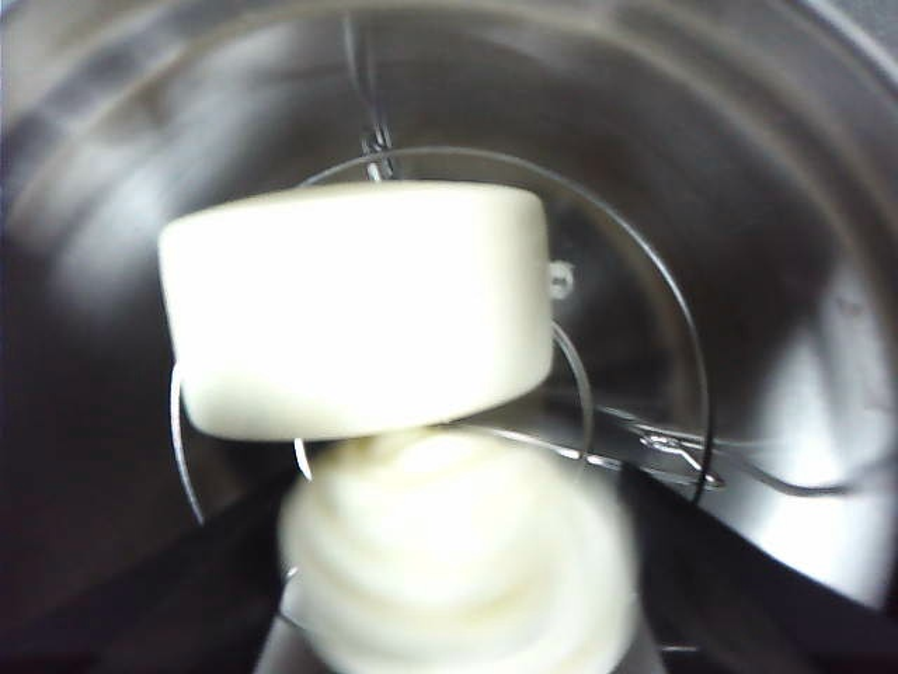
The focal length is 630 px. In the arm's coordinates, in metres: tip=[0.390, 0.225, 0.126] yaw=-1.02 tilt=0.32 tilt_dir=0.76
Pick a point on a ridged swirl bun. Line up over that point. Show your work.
Ridged swirl bun: at (456, 563)
Spot straight below the gripper: (465, 486)
Offset right in the image ≈ 0.000 m
Offset up in the image ≈ -0.005 m
Image right, in the arm's axes = (cos(yaw), sin(yaw)) = (cos(-1.02), sin(-1.02)) = (0.523, -0.852)
Image up, in the arm's axes = (-sin(yaw), cos(yaw)) = (0.852, 0.523)
Move = offset right · image right + offset up · image up = 0.000 · (0.523, -0.852) + (-0.005) · (0.852, 0.523) = (-0.004, -0.003) m
Target = tip + move = (0.390, 0.225) + (-0.004, -0.003) = (0.386, 0.222) m
Distance to move = √((-0.004)² + (-0.003)²) = 0.005 m
Lined up already (within 0.02 m)? 0.005 < 0.02, so yes
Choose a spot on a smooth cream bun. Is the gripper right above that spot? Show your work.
Smooth cream bun: at (352, 311)
Spot straight below the gripper: (465, 486)
Offset right in the image ≈ -0.013 m
Offset up in the image ≈ 0.035 m
Image right, in the arm's axes = (cos(yaw), sin(yaw)) = (cos(-1.02), sin(-1.02)) = (0.523, -0.852)
Image up, in the arm's axes = (-sin(yaw), cos(yaw)) = (0.852, 0.523)
Move = offset right · image right + offset up · image up = -0.013 · (0.523, -0.852) + 0.035 · (0.852, 0.523) = (0.023, 0.029) m
Target = tip + move = (0.390, 0.225) + (0.023, 0.029) = (0.413, 0.254) m
Distance to move = √(0.023² + 0.029²) = 0.037 m
Lined up (within 0.02 m)? 0.037 ≥ 0.02, so no
